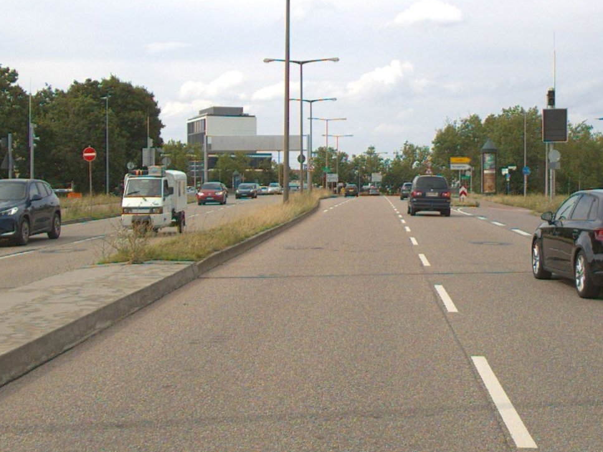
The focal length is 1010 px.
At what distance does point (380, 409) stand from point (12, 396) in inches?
100

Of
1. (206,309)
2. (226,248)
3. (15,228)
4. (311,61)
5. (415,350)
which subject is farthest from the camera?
(311,61)

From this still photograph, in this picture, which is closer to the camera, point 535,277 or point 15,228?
point 535,277

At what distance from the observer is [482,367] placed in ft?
26.7

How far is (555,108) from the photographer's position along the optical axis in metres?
52.0

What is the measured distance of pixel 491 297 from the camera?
1302 cm

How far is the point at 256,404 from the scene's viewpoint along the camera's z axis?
6921 mm

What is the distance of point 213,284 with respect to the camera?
14.3 m

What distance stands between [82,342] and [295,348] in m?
1.93

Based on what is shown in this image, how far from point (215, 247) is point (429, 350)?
8978 millimetres

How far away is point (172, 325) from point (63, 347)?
6.19 ft

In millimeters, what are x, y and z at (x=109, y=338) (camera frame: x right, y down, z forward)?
(-1787, 996, 9552)

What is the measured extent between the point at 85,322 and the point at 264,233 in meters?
15.2

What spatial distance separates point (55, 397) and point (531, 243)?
770 inches

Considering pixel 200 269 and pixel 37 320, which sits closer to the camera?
pixel 37 320

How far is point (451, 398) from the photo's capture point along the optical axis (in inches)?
280

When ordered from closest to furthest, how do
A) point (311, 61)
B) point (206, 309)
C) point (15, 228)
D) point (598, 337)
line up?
point (598, 337), point (206, 309), point (15, 228), point (311, 61)

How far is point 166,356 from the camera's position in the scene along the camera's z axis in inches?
342

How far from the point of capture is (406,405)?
6856 millimetres

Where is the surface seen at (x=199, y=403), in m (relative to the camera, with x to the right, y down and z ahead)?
(-0.68, 1.14, 6.90)

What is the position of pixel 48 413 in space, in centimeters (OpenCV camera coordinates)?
(-162, 114, 664)

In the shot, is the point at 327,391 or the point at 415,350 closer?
the point at 327,391

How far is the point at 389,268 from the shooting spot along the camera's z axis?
17.4 m
